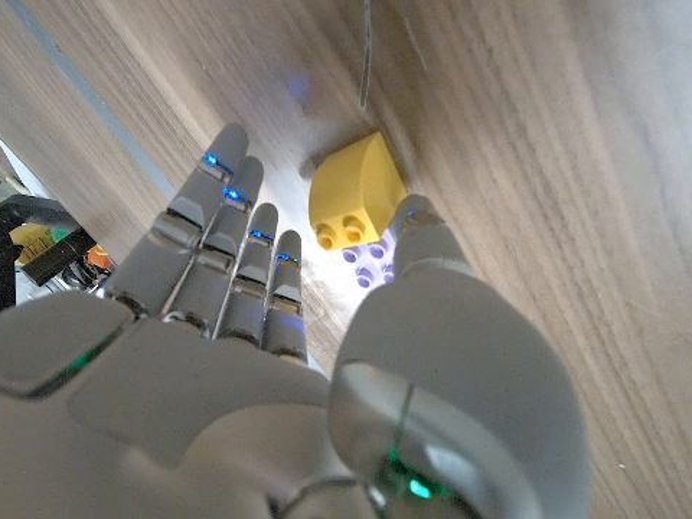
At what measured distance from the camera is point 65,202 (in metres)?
0.37

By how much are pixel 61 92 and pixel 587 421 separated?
436mm

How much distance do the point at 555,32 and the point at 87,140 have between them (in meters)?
0.34

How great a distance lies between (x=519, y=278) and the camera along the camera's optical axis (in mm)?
171

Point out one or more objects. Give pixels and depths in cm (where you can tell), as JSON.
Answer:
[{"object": "yellow rounded lego brick", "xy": [362, 188], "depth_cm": 13.0}, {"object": "purple lego", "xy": [369, 263]}]

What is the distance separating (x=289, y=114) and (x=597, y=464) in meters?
0.28

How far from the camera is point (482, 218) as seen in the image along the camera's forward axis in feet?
0.52

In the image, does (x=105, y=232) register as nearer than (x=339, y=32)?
No

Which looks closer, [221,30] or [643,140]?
[643,140]

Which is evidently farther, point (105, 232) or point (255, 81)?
point (105, 232)

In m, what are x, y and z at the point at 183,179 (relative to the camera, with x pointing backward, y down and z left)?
(-0.235, -0.058, 0.128)

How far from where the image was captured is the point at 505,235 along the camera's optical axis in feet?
0.53

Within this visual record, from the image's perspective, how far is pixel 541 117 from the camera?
0.419 feet

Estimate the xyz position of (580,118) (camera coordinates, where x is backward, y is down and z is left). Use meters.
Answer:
(-0.124, -0.044, -0.078)

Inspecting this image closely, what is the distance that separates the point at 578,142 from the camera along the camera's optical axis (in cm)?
12.8

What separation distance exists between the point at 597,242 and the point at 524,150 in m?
0.05

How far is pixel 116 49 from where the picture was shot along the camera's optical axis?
0.19m

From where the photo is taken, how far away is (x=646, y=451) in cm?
20.5
